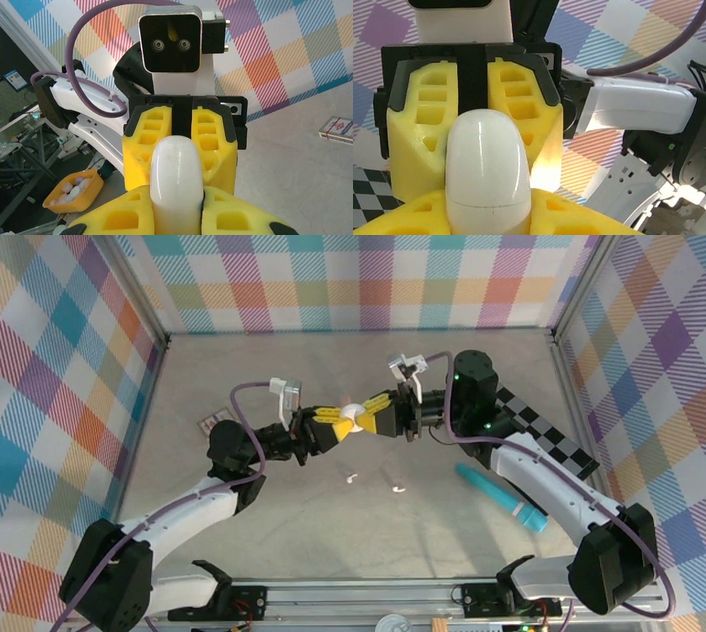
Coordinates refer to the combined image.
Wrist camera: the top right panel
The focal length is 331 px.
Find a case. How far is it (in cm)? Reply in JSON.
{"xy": [485, 191], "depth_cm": 7.1}
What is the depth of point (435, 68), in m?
0.141
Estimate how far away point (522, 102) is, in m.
0.121
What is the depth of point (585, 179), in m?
0.770
